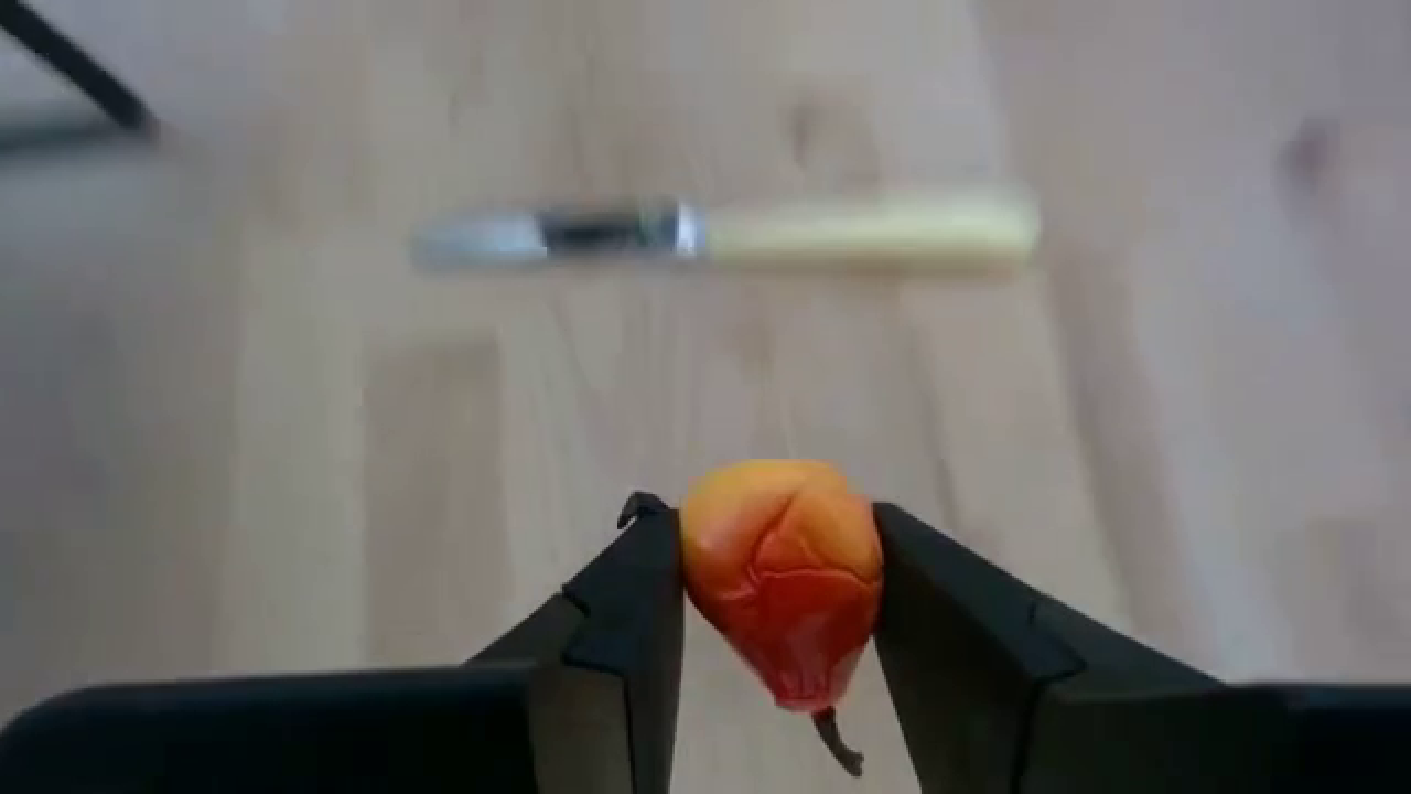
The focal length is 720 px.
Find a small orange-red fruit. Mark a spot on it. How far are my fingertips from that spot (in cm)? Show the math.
Where the fingertips would meet: at (777, 529), depth ≈ 11.0 cm
Small orange-red fruit: at (777, 567), depth ≈ 8.8 cm
Ahead = object depth - fingertip depth = 8.8 - 11.0 = -2.2 cm
Right of the fingertips ≈ -0.2 cm
Down from the fingertips ≈ 0.1 cm
Distance = sqrt(ahead^2 + right^2 + down^2) = sqrt((-2.2)^2 + (-0.2)^2 + 0.1^2) = 2.2 cm
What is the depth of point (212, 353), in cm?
25.3
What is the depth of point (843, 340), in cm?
23.9
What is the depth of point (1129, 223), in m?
0.243
